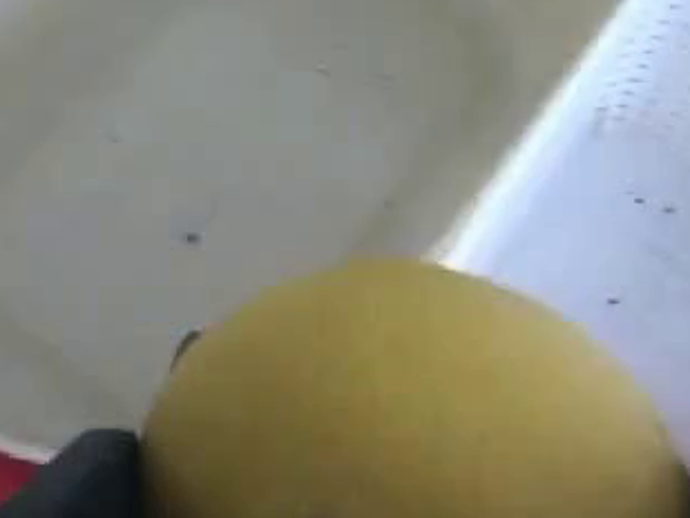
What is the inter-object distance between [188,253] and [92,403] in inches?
2.16

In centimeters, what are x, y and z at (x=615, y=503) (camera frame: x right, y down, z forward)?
(2.5, 2.3, 10.3)

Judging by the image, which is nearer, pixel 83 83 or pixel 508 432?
pixel 508 432

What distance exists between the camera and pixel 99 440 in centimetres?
11.7

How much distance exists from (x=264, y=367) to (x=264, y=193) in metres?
0.260

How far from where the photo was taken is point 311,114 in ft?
1.247

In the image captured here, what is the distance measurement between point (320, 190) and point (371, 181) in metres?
0.018

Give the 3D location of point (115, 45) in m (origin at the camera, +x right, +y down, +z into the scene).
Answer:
(-0.079, -0.074, 0.385)

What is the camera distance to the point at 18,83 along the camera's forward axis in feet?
1.225

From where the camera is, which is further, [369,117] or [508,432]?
[369,117]

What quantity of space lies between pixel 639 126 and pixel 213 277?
0.156 meters

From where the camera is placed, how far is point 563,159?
1.236ft

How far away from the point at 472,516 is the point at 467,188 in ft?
0.908

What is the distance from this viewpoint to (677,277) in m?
0.367

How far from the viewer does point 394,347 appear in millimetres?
108

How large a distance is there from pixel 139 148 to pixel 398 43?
99mm

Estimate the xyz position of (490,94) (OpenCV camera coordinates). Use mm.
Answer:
(51, -58, 384)

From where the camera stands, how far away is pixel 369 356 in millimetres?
108

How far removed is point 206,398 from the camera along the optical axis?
0.371ft

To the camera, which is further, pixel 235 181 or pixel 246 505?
pixel 235 181

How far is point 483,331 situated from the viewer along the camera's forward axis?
110mm
